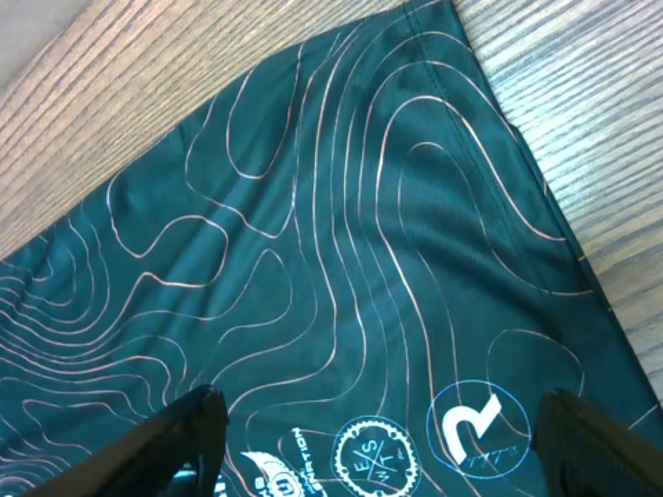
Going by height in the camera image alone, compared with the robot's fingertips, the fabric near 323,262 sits higher.
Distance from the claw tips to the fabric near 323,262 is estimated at 5.0 in.
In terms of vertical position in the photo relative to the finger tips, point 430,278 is further up.
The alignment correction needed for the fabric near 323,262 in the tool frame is 1.1 in to the left and 1.0 in down.
